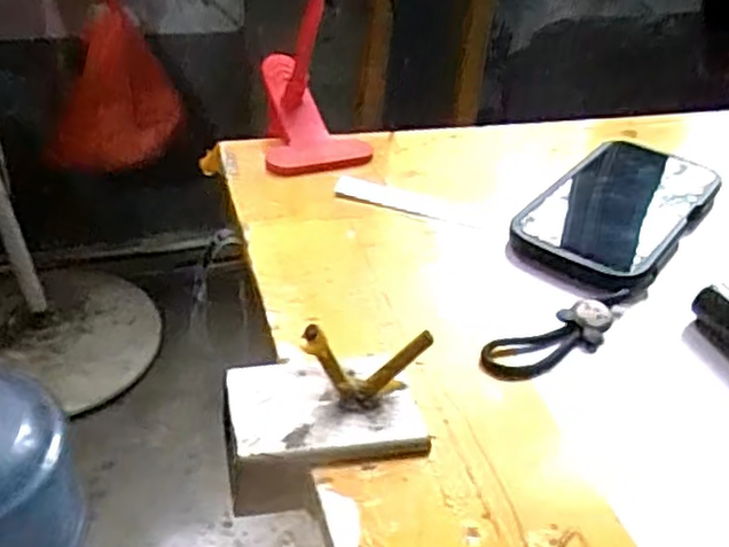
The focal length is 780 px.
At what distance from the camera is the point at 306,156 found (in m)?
0.52

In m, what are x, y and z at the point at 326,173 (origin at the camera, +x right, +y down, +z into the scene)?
(-0.025, -0.065, 0.511)

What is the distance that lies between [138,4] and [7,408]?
82.4 centimetres

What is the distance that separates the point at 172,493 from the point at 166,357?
0.26 meters

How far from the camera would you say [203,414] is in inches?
50.69

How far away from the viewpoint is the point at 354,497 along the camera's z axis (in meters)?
0.31

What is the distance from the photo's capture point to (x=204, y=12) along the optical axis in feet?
4.73

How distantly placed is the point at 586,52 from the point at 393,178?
49.66 inches

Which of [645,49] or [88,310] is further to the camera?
[645,49]

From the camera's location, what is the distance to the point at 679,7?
57.84 inches

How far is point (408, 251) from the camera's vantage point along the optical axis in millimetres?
452

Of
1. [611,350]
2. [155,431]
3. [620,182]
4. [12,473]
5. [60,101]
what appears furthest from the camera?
[60,101]

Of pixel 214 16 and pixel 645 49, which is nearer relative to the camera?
pixel 214 16

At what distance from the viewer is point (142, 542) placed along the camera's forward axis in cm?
109.6

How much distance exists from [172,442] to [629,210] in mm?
966

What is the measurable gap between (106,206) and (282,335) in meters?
1.24

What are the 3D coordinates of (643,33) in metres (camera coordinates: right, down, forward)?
(0.551, -0.473, 1.567)

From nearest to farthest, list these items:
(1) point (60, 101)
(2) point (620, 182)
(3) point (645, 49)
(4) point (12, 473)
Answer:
(2) point (620, 182)
(4) point (12, 473)
(1) point (60, 101)
(3) point (645, 49)

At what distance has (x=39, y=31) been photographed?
1339mm

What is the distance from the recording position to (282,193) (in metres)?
0.50

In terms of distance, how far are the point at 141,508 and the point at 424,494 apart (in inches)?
37.28

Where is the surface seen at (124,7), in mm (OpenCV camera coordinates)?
(-420, -465, 1358)
